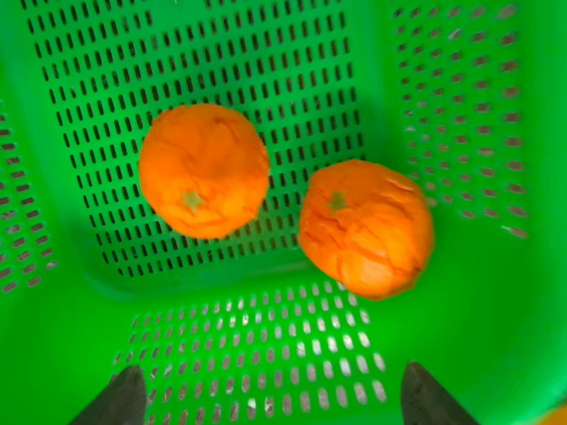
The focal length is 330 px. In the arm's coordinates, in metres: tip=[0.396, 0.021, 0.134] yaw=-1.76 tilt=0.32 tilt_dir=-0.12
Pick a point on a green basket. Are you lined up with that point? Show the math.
Green basket: at (564, 159)
Going straight down, the gripper lands at: (275, 258)
Offset right in the image ≈ 0.083 m
Offset up in the image ≈ 0.060 m
Image right, in the arm's axes = (cos(yaw), sin(yaw)) = (cos(-1.76), sin(-1.76)) = (-0.188, -0.982)
Image up, in the arm's axes = (-sin(yaw), cos(yaw)) = (0.982, -0.188)
Move = offset right · image right + offset up · image up = 0.083 · (-0.188, -0.982) + 0.060 · (0.982, -0.188) = (0.043, -0.093) m
Goal = tip + move = (0.396, 0.021) + (0.043, -0.093) = (0.439, -0.072) m
Distance to move = √(0.043² + (-0.093)²) = 0.102 m
Lined up (within 0.02 m)? 0.102 ≥ 0.02, so no
